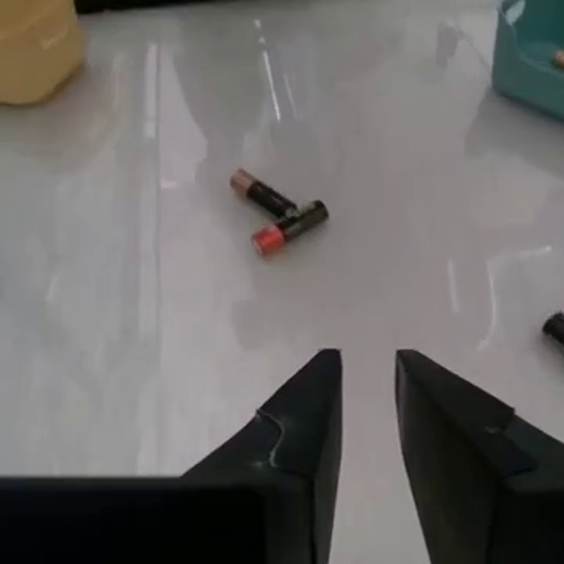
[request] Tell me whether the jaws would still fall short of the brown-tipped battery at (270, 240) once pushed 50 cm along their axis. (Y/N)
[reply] N
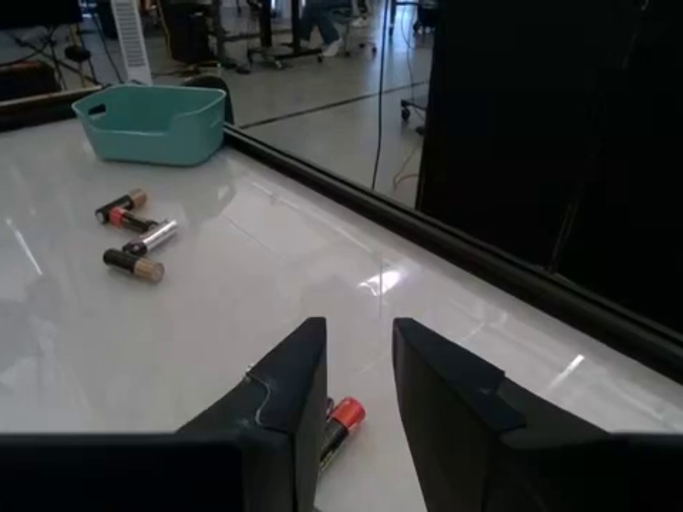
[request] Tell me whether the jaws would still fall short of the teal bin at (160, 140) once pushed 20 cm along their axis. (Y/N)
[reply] Y
